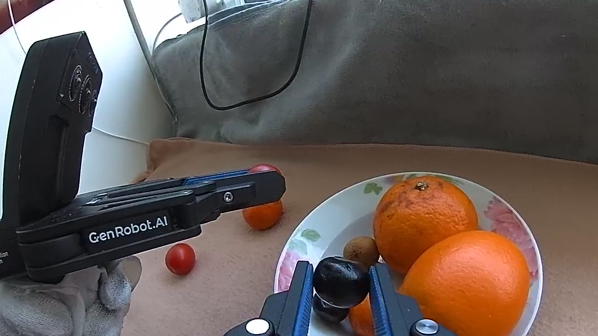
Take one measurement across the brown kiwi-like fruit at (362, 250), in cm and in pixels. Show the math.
Actual span: about 2.5 cm
Endpoints: (347, 242), (378, 259)
Span in the image = sqrt((378 - 347)^2 + (259 - 242)^2) = 35 px
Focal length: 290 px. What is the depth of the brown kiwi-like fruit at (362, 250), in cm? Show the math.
Distance from the camera = focal length * actual span / span in the image = 290 * 2.5 / 35 = 20.7 cm
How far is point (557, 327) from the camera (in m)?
0.136
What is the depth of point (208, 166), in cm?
40.8
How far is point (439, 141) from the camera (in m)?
0.284
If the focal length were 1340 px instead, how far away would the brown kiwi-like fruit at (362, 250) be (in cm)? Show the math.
Distance from the camera = focal length * actual span / span in the image = 1340 * 2.5 / 35 = 95.7 cm
